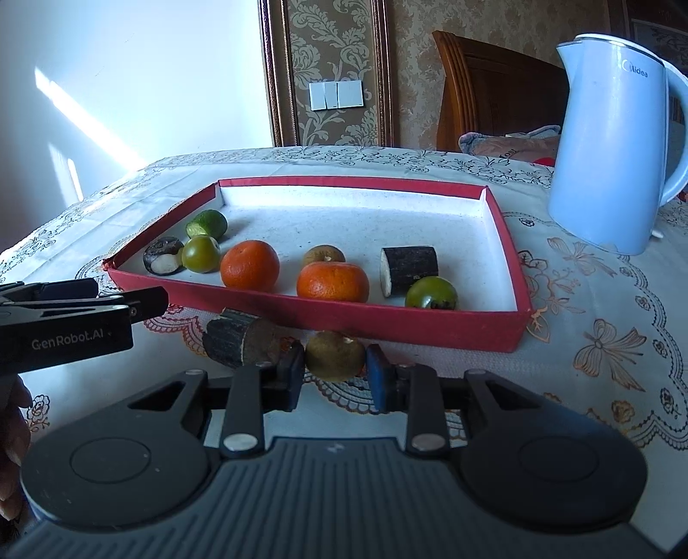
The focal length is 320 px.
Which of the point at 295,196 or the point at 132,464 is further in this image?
the point at 295,196

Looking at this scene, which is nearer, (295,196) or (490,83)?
(295,196)

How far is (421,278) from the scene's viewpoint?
0.649ft

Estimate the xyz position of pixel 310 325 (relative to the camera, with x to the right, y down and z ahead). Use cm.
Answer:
(-1.4, 3.2, 19.2)

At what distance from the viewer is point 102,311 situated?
0.354ft

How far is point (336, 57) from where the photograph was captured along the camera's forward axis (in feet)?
2.749

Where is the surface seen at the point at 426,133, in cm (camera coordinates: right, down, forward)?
(36.1, -54.3, 114.0)

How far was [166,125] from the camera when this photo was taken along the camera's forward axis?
2.680ft

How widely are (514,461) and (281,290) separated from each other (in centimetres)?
20.5

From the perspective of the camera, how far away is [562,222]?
29.6cm

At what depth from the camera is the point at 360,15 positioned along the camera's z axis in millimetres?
780

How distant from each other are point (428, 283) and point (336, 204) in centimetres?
19.2

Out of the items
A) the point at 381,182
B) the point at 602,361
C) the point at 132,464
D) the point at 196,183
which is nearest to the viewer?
the point at 132,464

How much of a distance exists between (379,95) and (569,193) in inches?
33.34

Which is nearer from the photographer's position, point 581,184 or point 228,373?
point 228,373

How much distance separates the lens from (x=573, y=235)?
11.16 inches

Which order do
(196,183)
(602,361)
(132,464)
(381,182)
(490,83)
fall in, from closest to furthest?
(132,464)
(602,361)
(381,182)
(196,183)
(490,83)

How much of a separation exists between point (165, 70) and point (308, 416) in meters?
1.016

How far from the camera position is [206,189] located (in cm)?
35.8

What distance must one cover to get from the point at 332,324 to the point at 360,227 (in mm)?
141

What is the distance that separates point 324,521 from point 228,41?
1.049m

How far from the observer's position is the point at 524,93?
1.086 m

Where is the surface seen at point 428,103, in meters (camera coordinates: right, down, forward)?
(0.361, -0.649, 1.077)
